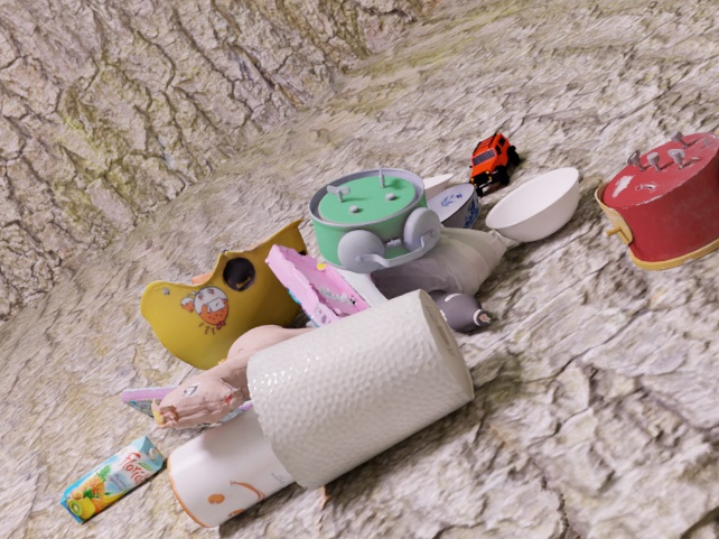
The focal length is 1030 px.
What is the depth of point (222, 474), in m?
0.924
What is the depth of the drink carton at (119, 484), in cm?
121.0
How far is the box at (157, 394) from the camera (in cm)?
122.1
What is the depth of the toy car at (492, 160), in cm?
134.5
